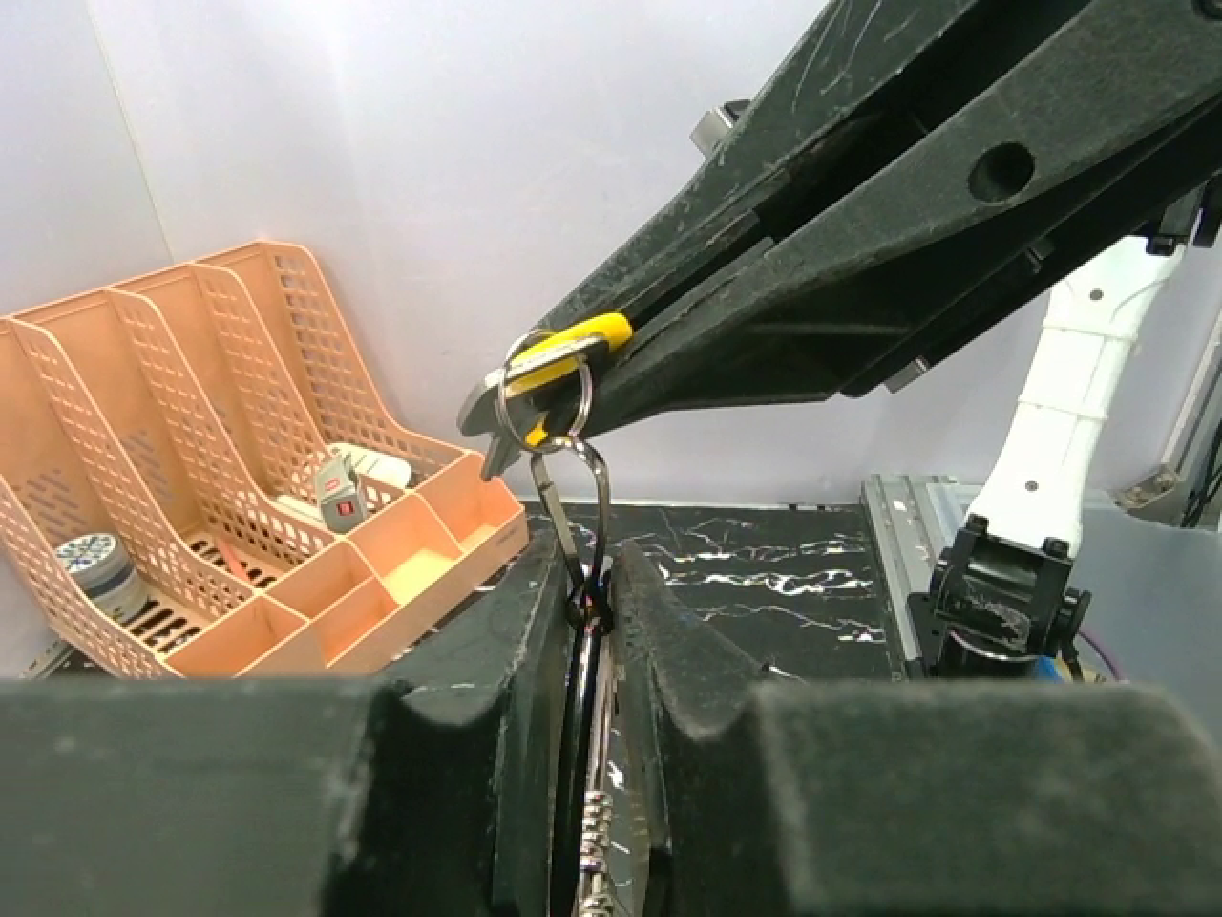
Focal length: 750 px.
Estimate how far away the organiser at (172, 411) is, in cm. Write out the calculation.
True size ≈ 36.0 cm
Edges: (47, 617), (358, 357)
Size in pixels = √((358 - 47)² + (617 - 357)²) = 405 px
Depth = focal length · true size / size in pixels = 750 · 36.0 / 405 = 66.7 cm
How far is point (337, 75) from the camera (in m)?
0.666
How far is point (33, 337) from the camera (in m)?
0.592
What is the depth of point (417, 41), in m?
0.639
